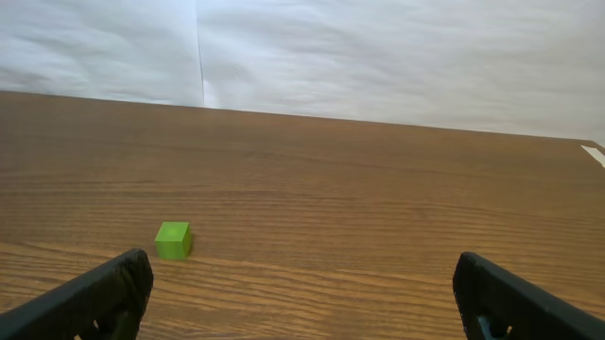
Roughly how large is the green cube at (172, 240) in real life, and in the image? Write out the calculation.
Physical size ≈ 3.7 cm
Opposite edges: (172, 222), (172, 259)
Size in pixels = 259 − 222 = 37 px
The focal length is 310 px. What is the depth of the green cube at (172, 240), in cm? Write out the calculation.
Distance = focal length × physical size / size in pixels = 310 × 3.7 / 37 = 31.0 cm
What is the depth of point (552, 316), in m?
0.064
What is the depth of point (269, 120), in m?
0.608
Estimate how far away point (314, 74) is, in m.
0.591
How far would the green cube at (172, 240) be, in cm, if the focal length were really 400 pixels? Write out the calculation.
Distance = focal length × physical size / size in pixels = 400 × 3.7 / 37 = 40.0 cm
